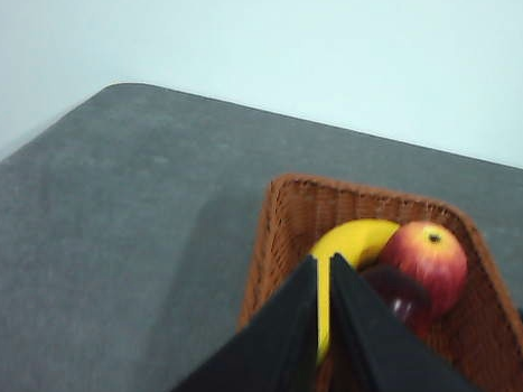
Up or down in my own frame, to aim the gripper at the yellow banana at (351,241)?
Down.
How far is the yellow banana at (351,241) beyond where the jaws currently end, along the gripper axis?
0.262 meters.
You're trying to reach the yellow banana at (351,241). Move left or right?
Right.
